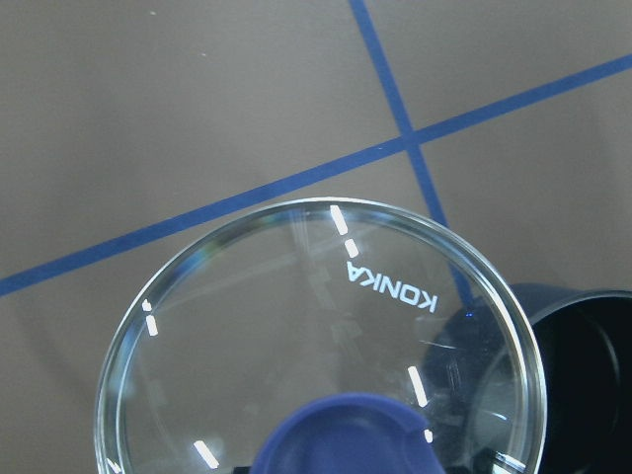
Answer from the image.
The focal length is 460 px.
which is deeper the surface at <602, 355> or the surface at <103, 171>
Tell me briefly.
That would be the surface at <602, 355>.
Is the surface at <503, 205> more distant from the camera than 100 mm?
yes
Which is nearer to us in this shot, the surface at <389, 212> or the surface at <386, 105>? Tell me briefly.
The surface at <389, 212> is nearer the lens.
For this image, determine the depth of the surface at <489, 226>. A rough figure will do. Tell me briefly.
Maybe 329 mm.
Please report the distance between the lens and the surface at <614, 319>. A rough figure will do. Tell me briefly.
Close to 319 mm.
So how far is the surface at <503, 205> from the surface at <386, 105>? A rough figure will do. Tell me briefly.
The distance is about 111 mm.
